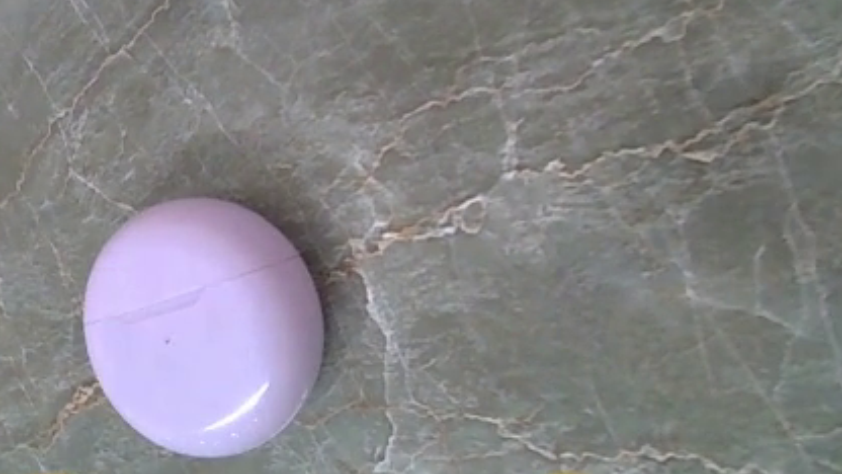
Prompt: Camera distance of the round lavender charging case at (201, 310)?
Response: 141 millimetres, roughly.

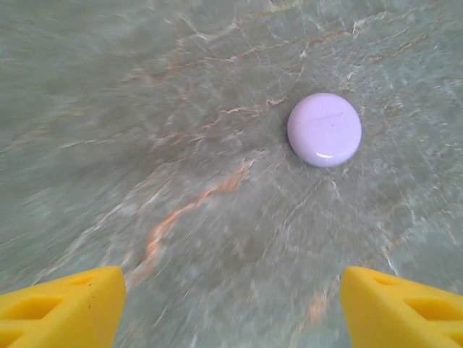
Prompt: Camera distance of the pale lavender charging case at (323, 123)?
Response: 182 millimetres, roughly.

